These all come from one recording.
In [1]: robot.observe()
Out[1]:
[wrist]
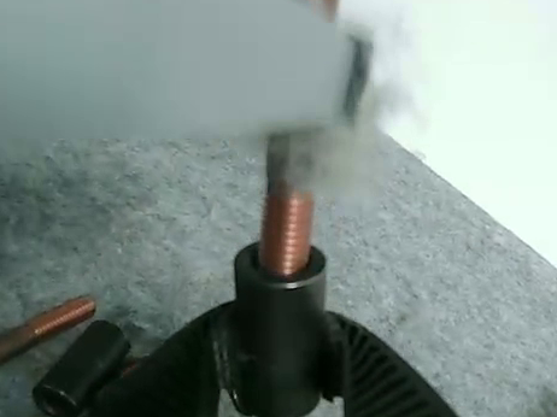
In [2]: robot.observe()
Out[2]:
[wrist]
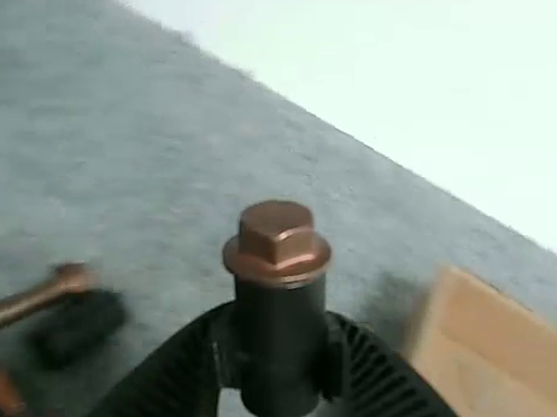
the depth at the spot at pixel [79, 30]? That's 39.2 centimeters.
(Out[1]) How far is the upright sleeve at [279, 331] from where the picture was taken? 10.2 centimeters.
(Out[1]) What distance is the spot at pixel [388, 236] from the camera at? Depth: 35.5 centimeters.
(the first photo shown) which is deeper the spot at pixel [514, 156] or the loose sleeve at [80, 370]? The more distant is the spot at pixel [514, 156].
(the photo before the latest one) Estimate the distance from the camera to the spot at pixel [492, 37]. It's 40.2 centimeters away.
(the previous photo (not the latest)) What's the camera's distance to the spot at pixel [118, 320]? I'd estimate 22.5 centimeters.
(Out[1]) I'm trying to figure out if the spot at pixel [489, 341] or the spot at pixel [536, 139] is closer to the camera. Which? The spot at pixel [489, 341] is closest.
